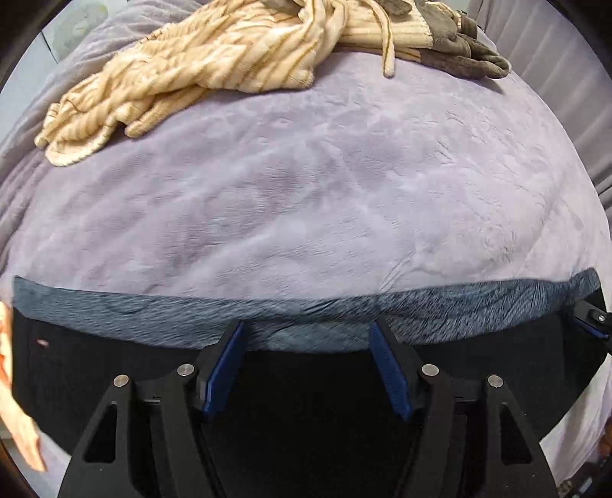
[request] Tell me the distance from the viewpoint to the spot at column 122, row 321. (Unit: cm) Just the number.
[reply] 13.5
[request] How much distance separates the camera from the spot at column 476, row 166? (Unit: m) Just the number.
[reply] 0.154
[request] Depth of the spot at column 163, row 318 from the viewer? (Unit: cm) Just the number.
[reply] 13.4
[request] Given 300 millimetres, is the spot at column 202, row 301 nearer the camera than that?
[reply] Yes.
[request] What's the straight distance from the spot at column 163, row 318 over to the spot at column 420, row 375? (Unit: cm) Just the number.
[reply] 15.1
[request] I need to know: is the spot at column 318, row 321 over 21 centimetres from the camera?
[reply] No.
